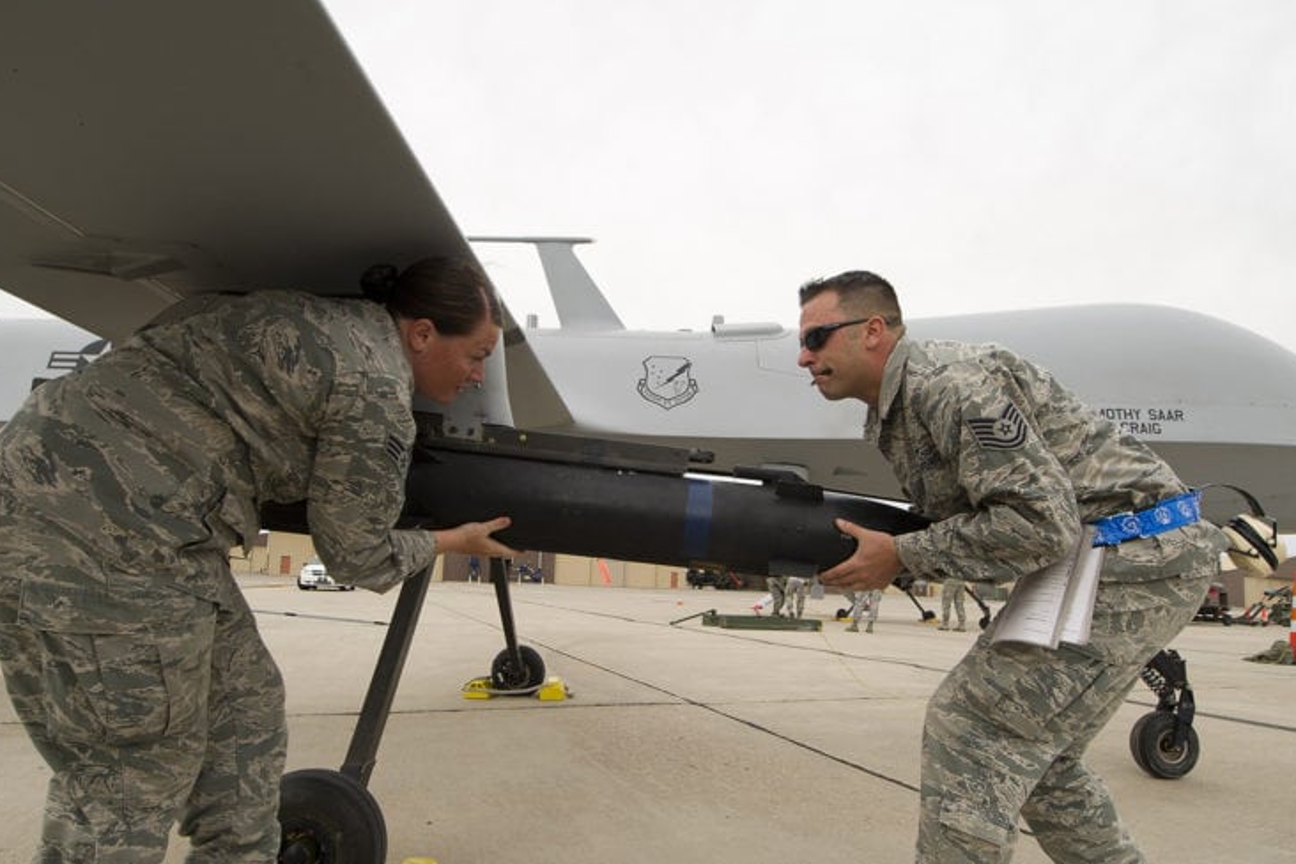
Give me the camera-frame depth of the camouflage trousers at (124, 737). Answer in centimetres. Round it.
approximately 138cm

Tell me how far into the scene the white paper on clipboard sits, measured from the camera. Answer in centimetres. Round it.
approximately 166cm

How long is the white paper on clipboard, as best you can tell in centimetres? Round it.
approximately 24cm

